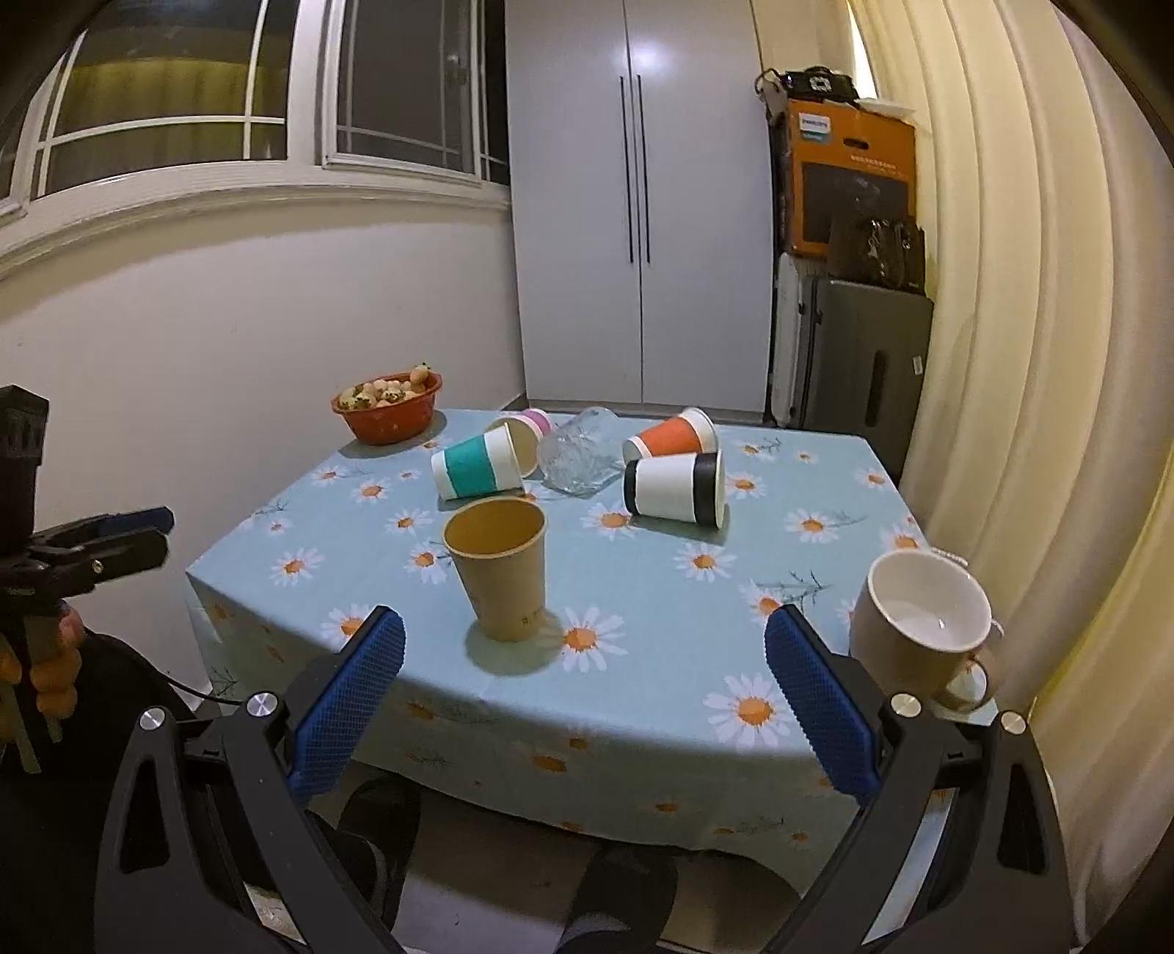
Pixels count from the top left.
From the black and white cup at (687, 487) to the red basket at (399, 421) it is 43.8 centimeters.
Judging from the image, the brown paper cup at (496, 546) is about 10.2 centimeters long.
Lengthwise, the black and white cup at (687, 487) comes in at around 9.5 centimeters.
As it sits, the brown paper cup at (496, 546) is 8.6 centimeters tall.
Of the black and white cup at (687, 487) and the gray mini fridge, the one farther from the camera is the gray mini fridge.
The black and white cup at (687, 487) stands 6.6 centimeters high.
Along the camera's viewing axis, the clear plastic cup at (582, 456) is 49.0 centimeters out.
